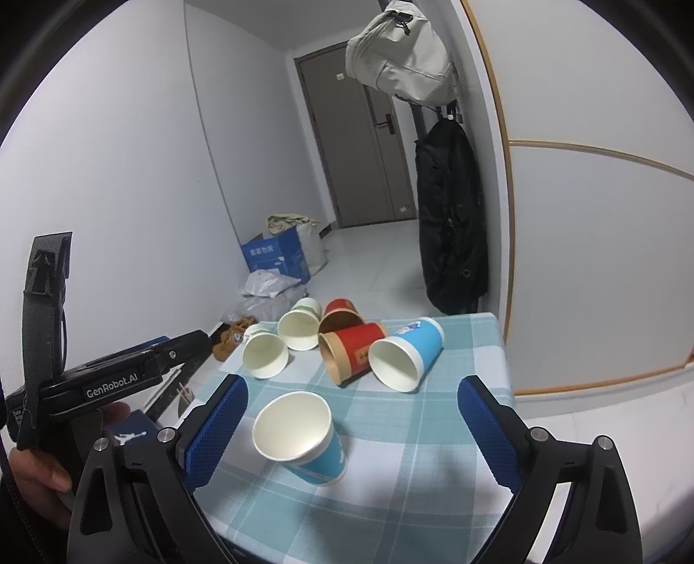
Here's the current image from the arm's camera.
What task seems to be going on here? Someone seems to be using a hand-held gripper to pick up or sort paper cups on a table.
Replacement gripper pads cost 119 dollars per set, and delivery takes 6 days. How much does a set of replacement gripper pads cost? 119 dollars
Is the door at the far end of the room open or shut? It looks shut.
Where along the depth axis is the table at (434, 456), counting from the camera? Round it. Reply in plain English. Around 0.22 metres.
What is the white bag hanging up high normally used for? It is normally used for carrying personal belongings.
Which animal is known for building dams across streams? The beaver
